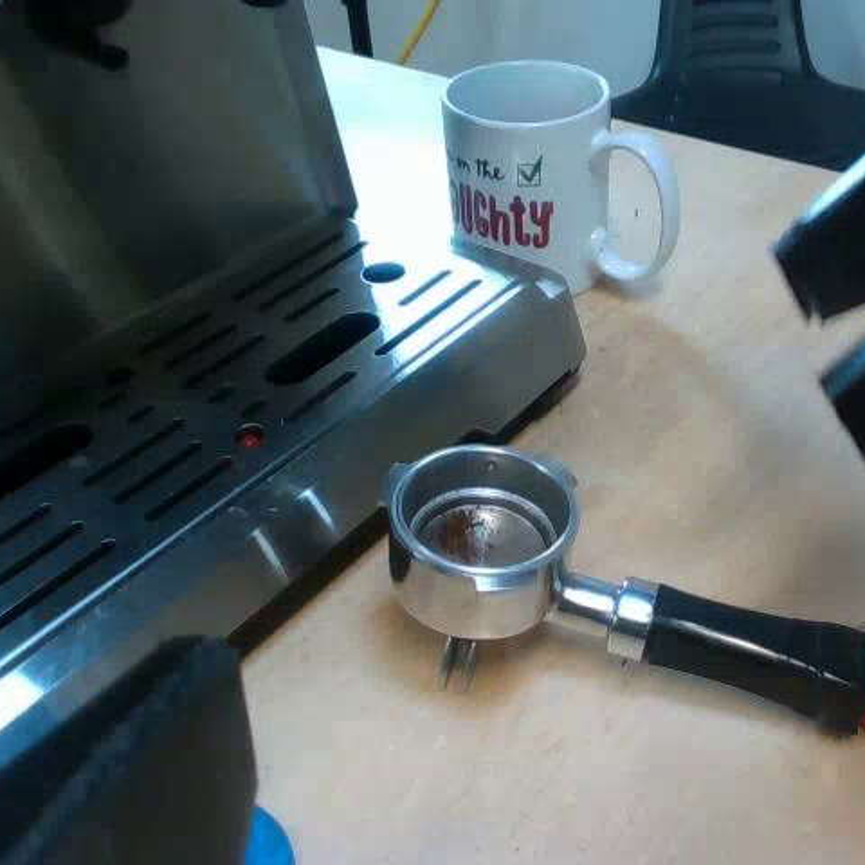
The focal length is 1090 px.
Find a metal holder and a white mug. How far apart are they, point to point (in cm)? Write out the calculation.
Metal holder: pixel (480, 539), depth ≈ 35.6 cm
White mug: pixel (530, 166), depth ≈ 50.4 cm
Gap in the image plane ≈ 16.2 cm
Depth gap = 50.4 - 35.6 = 14.8 cm
Distance = √(gap in the image plane² + depth gap²) = √(16.2² + 14.8²) = 21.9 cm
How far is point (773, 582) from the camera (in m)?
0.401
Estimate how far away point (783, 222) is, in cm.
61.6
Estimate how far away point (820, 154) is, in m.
1.084
